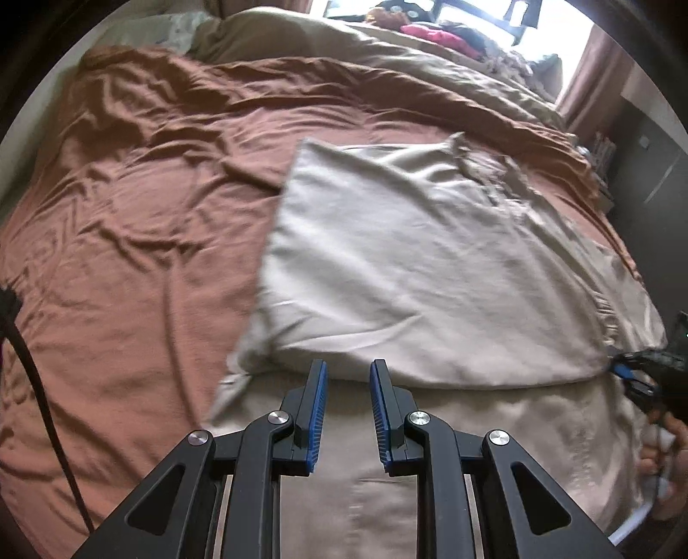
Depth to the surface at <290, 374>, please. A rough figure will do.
~16 centimeters
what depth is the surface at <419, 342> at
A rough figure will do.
~19 centimeters
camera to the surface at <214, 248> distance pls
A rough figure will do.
~21 centimeters
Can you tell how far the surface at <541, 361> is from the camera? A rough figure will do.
~20 centimeters
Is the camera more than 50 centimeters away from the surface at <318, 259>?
no
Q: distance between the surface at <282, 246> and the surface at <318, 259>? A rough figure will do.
~3 centimeters
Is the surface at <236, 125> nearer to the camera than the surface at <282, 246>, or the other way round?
the surface at <282, 246>
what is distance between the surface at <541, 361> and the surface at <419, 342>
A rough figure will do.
~14 centimeters
